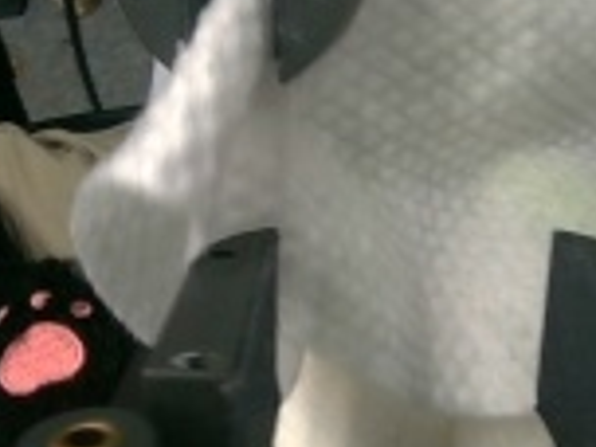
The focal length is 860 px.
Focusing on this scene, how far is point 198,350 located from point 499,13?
0.085 meters

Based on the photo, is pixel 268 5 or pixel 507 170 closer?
pixel 268 5

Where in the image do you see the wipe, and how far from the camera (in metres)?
[480, 119], 0.139 metres

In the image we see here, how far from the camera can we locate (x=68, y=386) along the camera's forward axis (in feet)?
0.441

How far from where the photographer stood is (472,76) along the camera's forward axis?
13.7 centimetres

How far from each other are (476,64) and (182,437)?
0.285 feet

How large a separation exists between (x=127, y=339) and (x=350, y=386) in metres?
0.037

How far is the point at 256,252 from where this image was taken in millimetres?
98

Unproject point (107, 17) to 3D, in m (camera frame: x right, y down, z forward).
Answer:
(-0.291, -0.317, 1.328)

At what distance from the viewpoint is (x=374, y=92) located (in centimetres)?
13.9

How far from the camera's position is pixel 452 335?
13.4 centimetres

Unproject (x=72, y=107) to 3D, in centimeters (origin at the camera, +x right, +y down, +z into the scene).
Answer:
(-32.4, -16.7, 124.6)

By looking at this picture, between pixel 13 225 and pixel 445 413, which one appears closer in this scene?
pixel 445 413

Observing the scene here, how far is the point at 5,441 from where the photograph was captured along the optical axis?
132 mm

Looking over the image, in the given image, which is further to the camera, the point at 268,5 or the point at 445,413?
the point at 445,413

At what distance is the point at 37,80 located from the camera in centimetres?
128.8

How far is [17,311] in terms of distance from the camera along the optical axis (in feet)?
0.464
